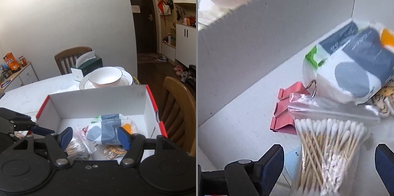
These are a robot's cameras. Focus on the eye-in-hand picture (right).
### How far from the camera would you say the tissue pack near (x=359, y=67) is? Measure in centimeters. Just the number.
21.4

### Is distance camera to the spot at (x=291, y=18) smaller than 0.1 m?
No.

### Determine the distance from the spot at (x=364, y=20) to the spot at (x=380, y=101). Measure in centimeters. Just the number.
14.8

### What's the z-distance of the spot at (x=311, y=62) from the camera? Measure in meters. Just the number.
0.231

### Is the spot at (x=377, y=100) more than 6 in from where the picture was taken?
Yes.

